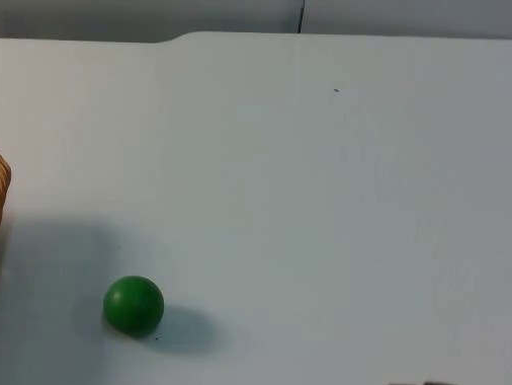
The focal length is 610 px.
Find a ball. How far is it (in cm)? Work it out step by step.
Position in the image: (134, 305)
Edge pixels: (104, 296), (162, 315)
Size in pixels = √((162 − 104)² + (315 − 296)²) = 61 px
Physical size ≈ 4.3 cm
Distance = focal length × physical size ÷ size in pixels = 610 × 4.3 ÷ 61 = 43.0 cm
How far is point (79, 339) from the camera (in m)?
0.455
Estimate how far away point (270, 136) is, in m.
0.614
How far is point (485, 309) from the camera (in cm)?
47.6
